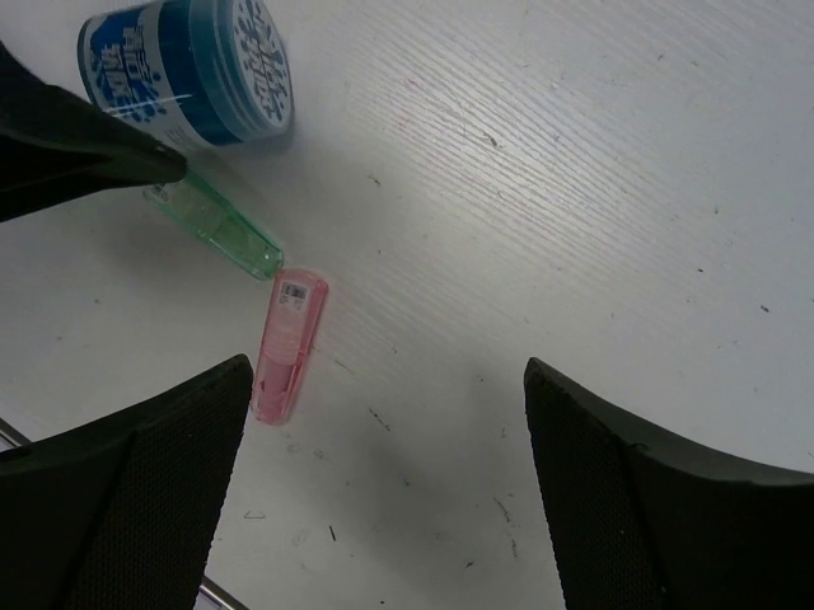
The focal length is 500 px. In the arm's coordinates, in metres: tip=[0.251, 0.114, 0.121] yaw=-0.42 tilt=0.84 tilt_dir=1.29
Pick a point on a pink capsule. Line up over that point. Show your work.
Pink capsule: at (291, 346)
Going straight down, the gripper lands at: (428, 331)
Gap right in the image ≈ -0.070 m
Gap up in the image ≈ -0.008 m
Image right, in the arm's axes = (cos(yaw), sin(yaw)) = (cos(-0.42), sin(-0.42)) = (0.913, -0.408)
Image up, in the arm's axes = (-sin(yaw), cos(yaw)) = (0.408, 0.913)
Move = gap right · image right + gap up · image up = -0.070 · (0.913, -0.408) + (-0.008) · (0.408, 0.913) = (-0.067, 0.021) m
New position = tip + move = (0.251, 0.114) + (-0.067, 0.021) = (0.184, 0.135) m
Length of the move = √((-0.067)² + 0.021²) = 0.070 m
Lined up to begin with (within 0.02 m)? 0.070 ≥ 0.02, so no
